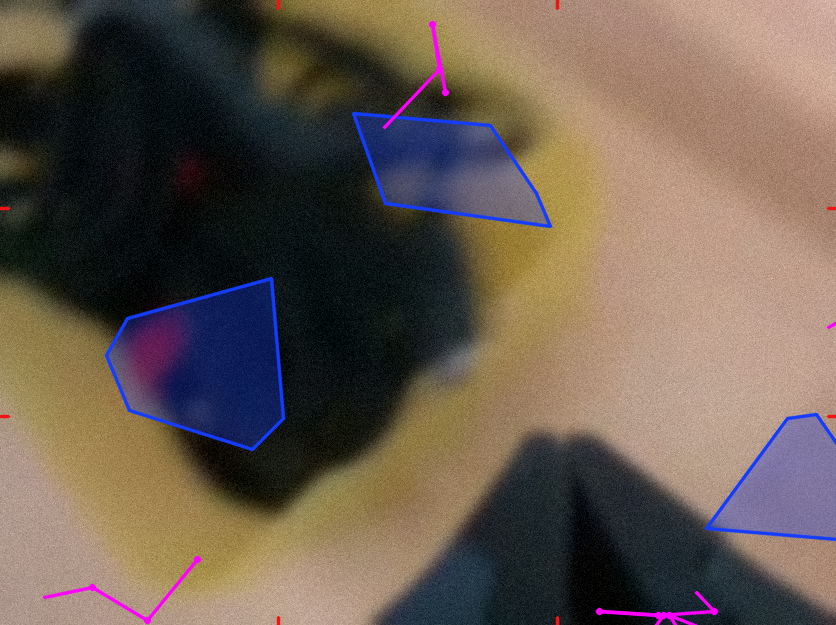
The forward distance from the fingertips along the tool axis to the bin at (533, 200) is 14.2 cm.
